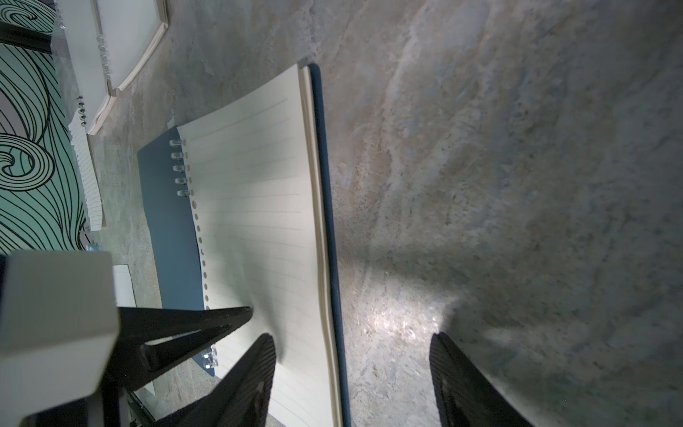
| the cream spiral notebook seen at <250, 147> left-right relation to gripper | left |
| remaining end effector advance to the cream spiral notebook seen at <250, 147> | 9.9 centimetres |
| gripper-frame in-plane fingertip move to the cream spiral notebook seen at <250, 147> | 6.6 centimetres left / 5.2 centimetres up |
